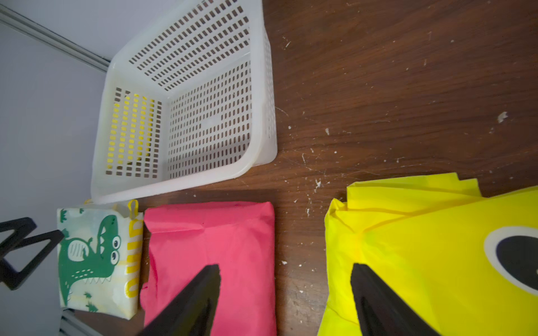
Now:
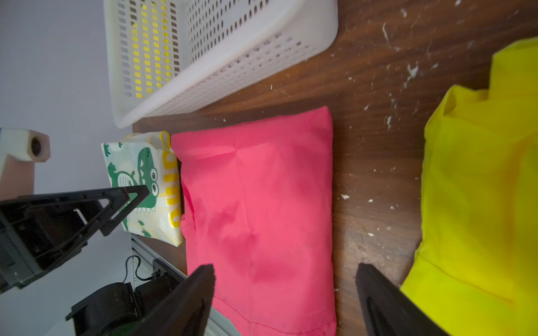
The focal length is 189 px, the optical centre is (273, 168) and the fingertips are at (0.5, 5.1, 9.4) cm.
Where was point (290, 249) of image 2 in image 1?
[242, 308]
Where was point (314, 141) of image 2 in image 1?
[261, 224]
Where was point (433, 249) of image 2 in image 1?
[332, 299]
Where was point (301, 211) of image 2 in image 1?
[251, 277]
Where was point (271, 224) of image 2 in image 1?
[228, 288]
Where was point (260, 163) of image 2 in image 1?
[223, 238]
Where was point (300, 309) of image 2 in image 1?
out of view
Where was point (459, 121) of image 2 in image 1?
[336, 220]
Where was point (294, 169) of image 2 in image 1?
[247, 244]
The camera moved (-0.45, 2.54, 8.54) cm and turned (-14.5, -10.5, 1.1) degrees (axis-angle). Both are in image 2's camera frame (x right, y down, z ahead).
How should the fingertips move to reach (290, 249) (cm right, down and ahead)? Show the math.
In image 1: (242, 308)
Lens distortion: small
Corrected for the turn = (242, 308) rotated by (14.5, 10.5, -1.1) degrees = (281, 244)
Disparity in x = 281 - 290 = -9 px, too small to triangulate
Depth by eye ≈ 17.3 cm
Right of the camera ≈ 1.6 cm
Down from the camera ≈ 6.9 cm
From the fingertips = (right, down, depth) - fingertips = (1.6, 6.9, 17.3) - (0.5, 5.1, 9.4) = (1.1, 1.8, 7.9) cm
Between the fingers? no
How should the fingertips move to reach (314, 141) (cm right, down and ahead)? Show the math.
In image 1: (261, 224)
Lens distortion: small, but non-square pixels can throw off triangulation
Depth by eye ≈ 16.5 cm
Right of the camera ≈ 3.6 cm
Down from the camera ≈ -2.2 cm
From the fingertips = (right, down, depth) - fingertips = (3.6, -2.2, 16.5) - (0.5, 5.1, 9.4) = (3.1, -7.3, 7.1) cm
Between the fingers? no
